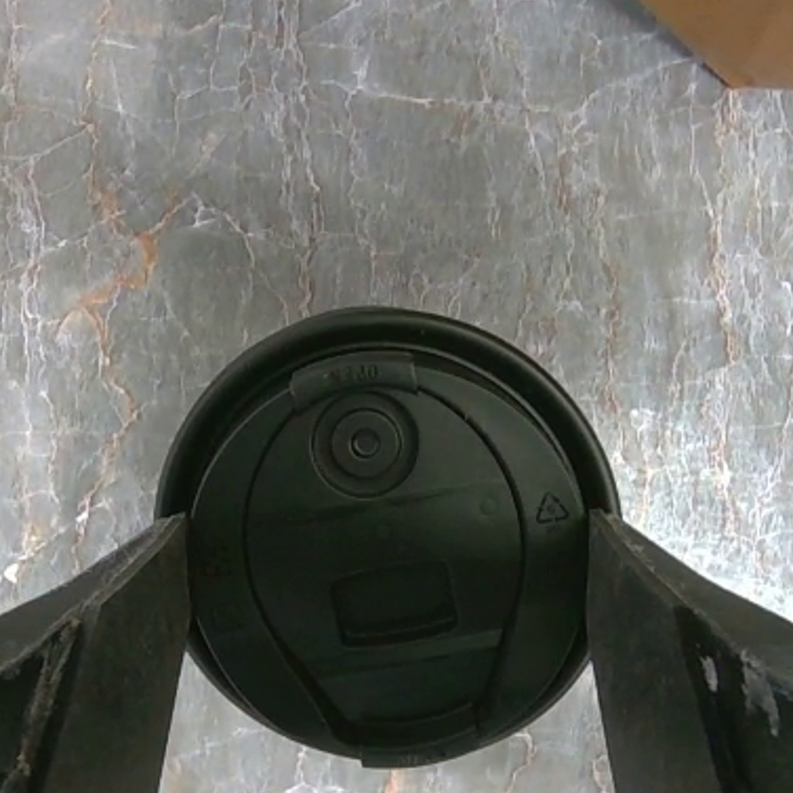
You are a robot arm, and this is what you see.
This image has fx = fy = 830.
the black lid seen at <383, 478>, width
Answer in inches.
Something like 3.0 inches.
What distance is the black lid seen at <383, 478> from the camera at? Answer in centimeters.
The camera is 14.1 centimeters from the black lid seen at <383, 478>.
